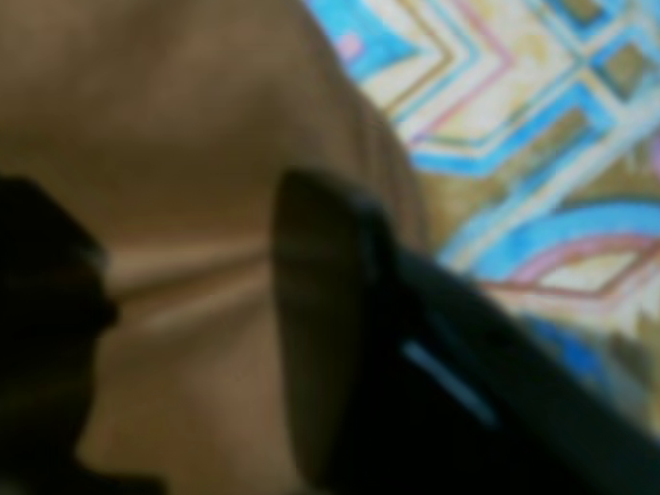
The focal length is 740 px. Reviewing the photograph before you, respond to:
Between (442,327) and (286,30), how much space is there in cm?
5.1

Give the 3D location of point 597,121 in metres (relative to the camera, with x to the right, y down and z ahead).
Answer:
(0.037, -0.019, 0.125)

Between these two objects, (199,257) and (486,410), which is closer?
(486,410)

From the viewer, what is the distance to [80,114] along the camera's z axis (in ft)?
0.331

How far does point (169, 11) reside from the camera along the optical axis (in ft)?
0.342

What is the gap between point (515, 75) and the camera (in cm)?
12.4

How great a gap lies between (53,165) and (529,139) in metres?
0.071

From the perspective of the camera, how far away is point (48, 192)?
0.103 metres

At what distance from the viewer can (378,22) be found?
4.82 inches

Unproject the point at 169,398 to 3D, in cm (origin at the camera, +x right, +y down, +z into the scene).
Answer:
(-2.3, 2.1, 10.3)

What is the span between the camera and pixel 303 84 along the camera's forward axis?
107 mm

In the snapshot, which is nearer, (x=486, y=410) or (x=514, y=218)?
(x=486, y=410)

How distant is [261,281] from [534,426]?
0.149 feet

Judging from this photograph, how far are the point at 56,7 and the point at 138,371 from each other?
54 mm

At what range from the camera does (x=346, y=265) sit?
0.088m

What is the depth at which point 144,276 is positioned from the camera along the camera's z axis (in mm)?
104

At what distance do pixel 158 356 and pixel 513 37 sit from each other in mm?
72

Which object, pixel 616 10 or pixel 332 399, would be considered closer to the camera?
pixel 332 399

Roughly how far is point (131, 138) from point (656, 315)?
0.263 ft

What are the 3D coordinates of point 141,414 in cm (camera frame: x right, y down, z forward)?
(-2.7, 2.4, 10.3)

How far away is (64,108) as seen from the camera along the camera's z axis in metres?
0.101
